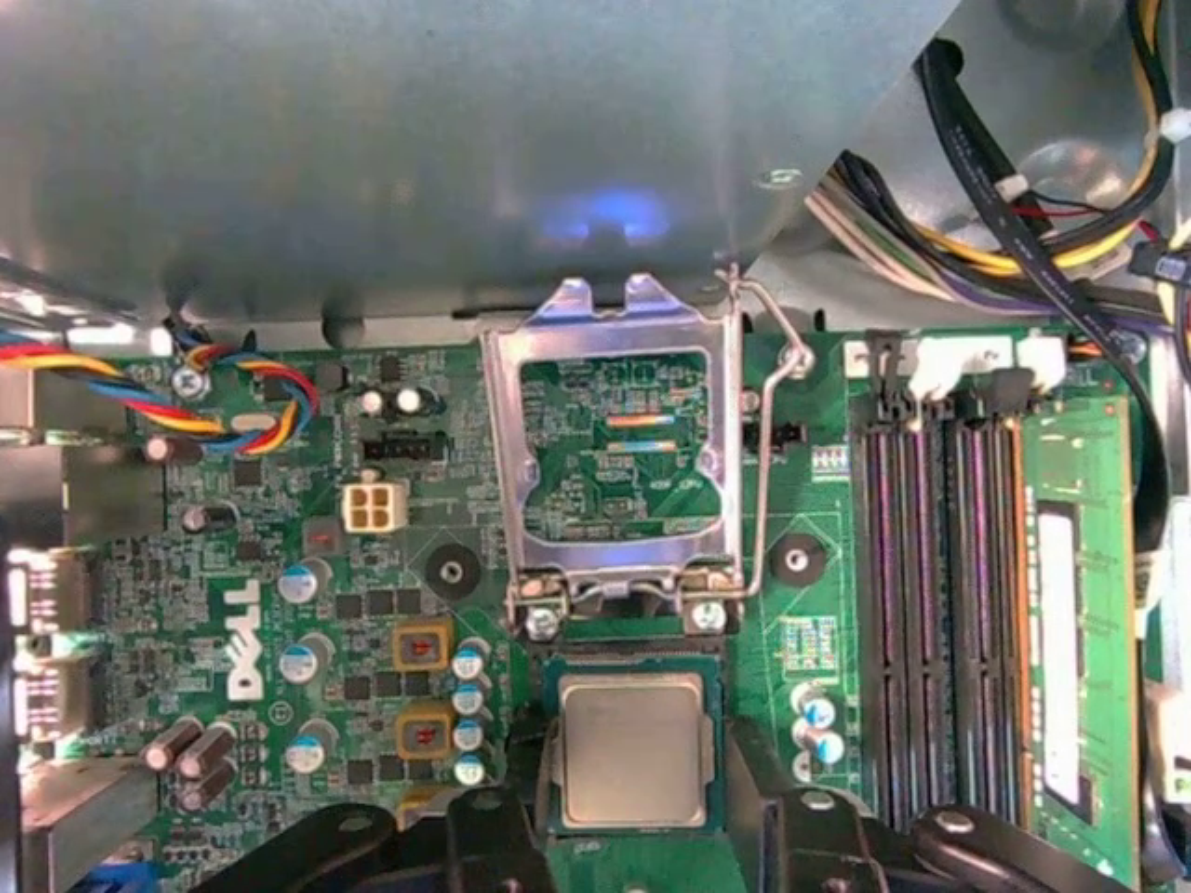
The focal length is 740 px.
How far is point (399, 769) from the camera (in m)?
0.161
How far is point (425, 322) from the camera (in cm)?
17.1
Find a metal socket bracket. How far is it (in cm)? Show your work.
Location: (655, 324)
Edge pixels: (495, 442), (740, 424)
Size in the image = √((740 − 495)² + (442 − 424)²) = 246 px
Actual size ≈ 4.8 cm
Distance from the camera = focal length × actual size ÷ size in the image = 740 × 4.8 ÷ 246 = 14.4 cm
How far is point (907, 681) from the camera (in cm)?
15.8
